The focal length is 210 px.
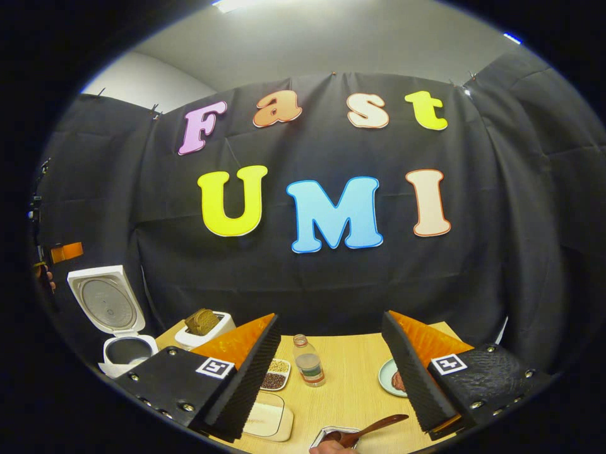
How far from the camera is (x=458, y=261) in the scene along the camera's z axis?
24.33 inches

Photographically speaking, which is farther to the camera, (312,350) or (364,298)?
(364,298)

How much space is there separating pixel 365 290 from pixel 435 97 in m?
1.08

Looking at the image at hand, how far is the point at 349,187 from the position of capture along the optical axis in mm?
714

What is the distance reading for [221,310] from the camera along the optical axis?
798mm

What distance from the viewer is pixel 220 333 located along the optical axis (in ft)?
1.60

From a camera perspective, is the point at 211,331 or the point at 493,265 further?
the point at 493,265

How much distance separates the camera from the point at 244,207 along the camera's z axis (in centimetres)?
78.9

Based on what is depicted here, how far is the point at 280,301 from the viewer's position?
755 mm

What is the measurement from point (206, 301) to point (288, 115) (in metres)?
1.01

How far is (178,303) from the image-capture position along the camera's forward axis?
2.701 feet

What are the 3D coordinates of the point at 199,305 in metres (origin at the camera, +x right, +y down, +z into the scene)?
(-0.504, 0.412, 0.812)

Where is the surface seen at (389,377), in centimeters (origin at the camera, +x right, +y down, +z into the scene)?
(20.1, 43.7, 34.5)

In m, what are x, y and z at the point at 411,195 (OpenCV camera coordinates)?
(0.400, -0.138, 0.669)

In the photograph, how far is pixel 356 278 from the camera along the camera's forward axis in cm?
70.3

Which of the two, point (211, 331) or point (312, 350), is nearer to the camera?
point (312, 350)

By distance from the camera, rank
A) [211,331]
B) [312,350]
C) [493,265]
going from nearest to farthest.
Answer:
[312,350]
[211,331]
[493,265]

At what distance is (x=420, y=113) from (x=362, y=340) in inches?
42.21

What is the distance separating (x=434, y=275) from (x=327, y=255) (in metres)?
0.43

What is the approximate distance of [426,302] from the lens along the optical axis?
642 mm

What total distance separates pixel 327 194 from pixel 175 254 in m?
0.76

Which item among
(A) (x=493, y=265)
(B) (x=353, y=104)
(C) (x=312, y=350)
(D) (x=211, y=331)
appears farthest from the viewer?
(B) (x=353, y=104)

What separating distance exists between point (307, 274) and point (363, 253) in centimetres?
22.5
